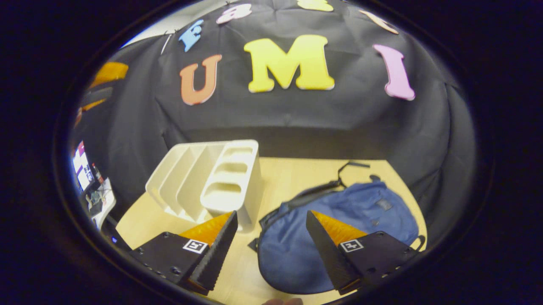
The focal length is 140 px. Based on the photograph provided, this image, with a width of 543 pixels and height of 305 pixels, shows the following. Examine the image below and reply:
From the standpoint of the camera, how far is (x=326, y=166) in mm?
588

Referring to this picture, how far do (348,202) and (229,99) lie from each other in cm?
69.1

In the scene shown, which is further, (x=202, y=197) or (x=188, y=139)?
(x=188, y=139)

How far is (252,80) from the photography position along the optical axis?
0.516 m

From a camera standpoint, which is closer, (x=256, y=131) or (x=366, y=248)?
(x=366, y=248)

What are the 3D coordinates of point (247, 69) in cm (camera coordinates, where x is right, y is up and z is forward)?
(-9.8, 49.4, 48.3)

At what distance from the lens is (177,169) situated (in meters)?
0.400

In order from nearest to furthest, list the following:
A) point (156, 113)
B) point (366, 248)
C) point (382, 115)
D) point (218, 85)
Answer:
point (366, 248), point (382, 115), point (218, 85), point (156, 113)

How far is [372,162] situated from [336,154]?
20.9 centimetres

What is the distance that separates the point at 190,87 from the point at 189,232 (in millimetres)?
860

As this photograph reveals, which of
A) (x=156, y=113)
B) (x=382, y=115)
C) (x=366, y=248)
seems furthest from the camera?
(x=156, y=113)

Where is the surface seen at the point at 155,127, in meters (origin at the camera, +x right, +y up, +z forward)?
(-0.751, 0.286, 0.662)

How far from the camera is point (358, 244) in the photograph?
0.063 metres

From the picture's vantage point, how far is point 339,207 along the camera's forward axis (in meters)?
0.325

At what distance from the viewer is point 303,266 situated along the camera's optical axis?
20.7cm

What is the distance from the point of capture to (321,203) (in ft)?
1.123

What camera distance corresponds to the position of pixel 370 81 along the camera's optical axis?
34.4 centimetres

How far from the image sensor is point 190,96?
0.631 metres

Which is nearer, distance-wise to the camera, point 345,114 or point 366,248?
point 366,248

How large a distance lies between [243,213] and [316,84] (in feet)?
1.856

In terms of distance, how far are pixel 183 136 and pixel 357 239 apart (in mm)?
1031

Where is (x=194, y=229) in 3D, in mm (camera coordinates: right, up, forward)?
(-62, -61, 94)

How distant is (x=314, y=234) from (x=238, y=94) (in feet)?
2.214
